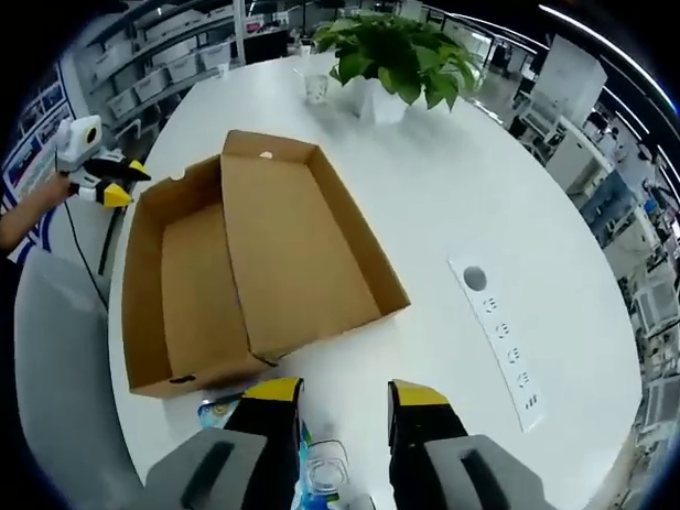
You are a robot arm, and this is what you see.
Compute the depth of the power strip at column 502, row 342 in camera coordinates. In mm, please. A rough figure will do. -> Estimated at 250 mm.
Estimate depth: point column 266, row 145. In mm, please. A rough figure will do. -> Its depth is about 325 mm.
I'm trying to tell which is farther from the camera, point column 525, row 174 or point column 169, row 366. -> The farther one is point column 525, row 174.
